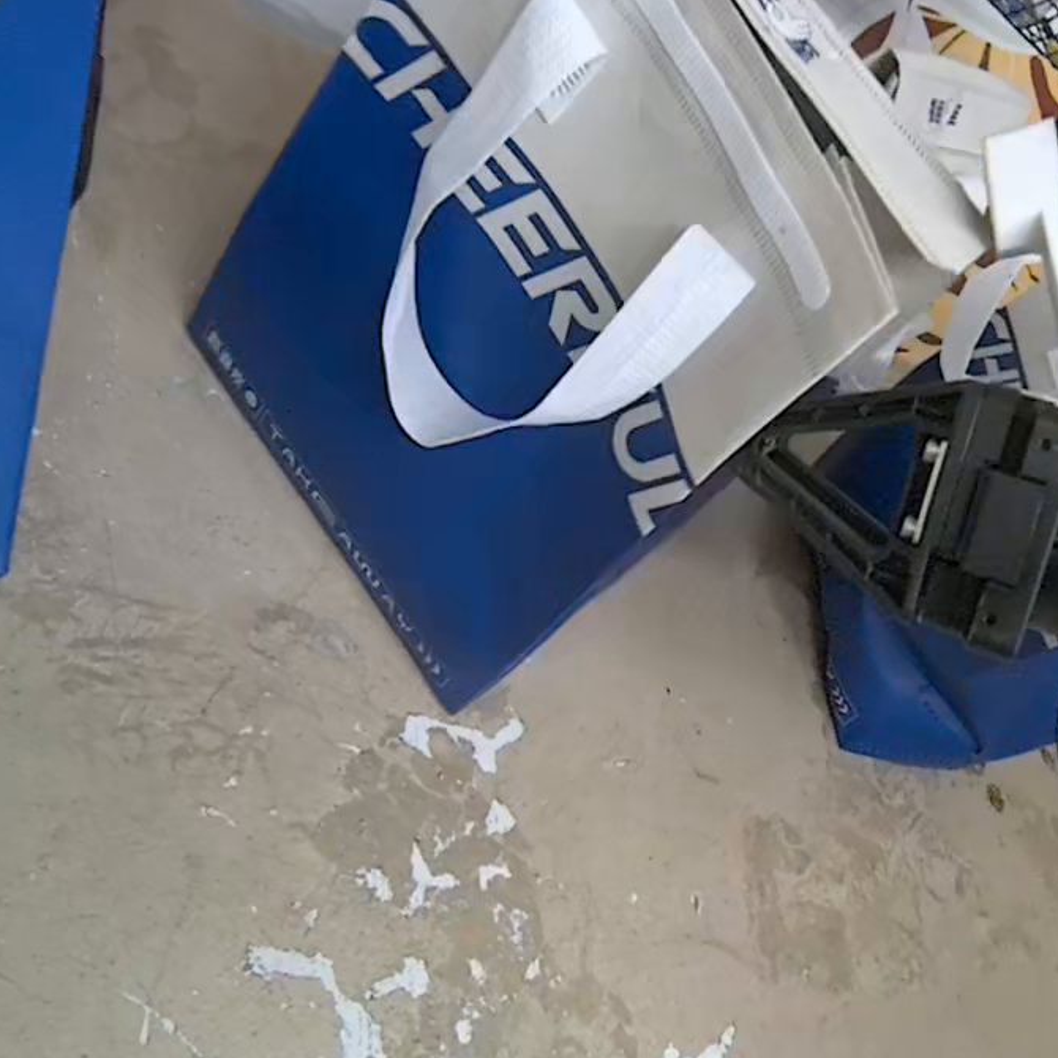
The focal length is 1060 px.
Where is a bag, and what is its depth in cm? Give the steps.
Location: (553, 259)
Opposite edges: (358, 24), (729, 455)
Span in the image = √((729 − 358)² + (455 − 24)²) = 569 px
Real span ≈ 18.5 cm
Distance = focal length × real span / span in the image = 1060 × 18.5 / 569 = 34.5 cm
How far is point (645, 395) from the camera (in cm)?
34.5
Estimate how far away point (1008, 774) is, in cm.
74.7
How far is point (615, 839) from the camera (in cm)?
49.0
